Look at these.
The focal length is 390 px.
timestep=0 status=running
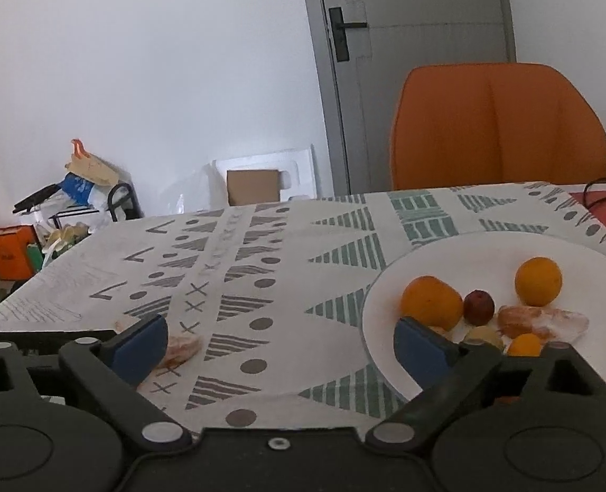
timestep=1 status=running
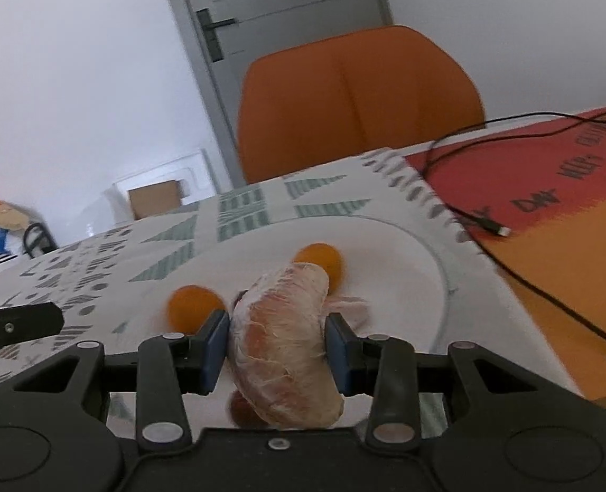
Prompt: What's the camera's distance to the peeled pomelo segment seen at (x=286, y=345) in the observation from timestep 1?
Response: Approx. 4.5 in.

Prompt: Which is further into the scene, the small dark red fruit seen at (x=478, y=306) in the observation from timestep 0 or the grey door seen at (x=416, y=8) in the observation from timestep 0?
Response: The grey door.

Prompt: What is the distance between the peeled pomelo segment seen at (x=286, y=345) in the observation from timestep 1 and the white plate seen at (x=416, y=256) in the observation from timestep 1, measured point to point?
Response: Approx. 5.8 in.

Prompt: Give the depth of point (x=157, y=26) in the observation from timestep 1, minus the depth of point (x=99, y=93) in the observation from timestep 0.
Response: -11.2 in.

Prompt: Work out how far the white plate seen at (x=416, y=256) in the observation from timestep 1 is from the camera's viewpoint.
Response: Approx. 9.4 in.

